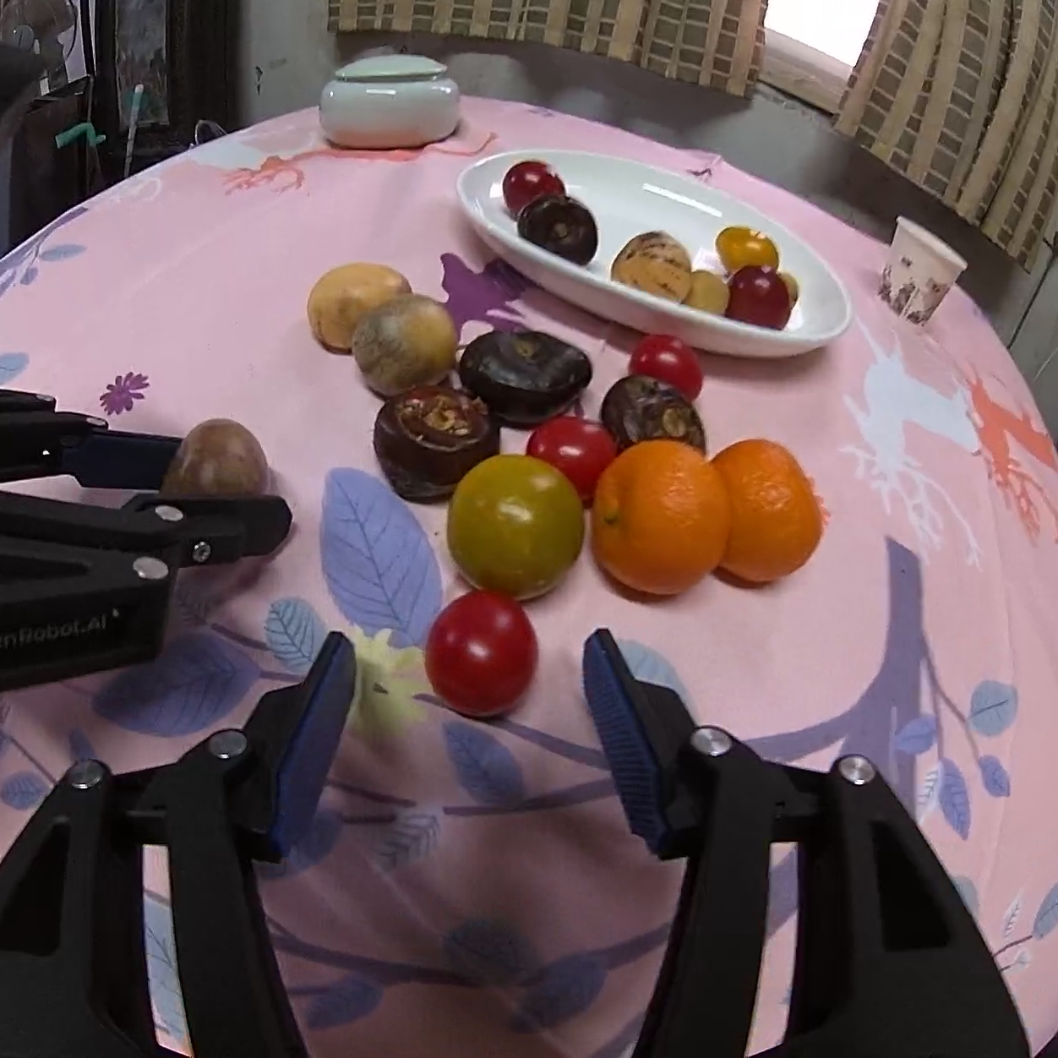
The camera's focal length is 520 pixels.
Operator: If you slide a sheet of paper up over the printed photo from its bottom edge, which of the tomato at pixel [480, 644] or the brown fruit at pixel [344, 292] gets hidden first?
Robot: the tomato
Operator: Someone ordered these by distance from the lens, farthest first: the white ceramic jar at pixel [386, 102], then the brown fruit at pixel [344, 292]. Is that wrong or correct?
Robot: correct
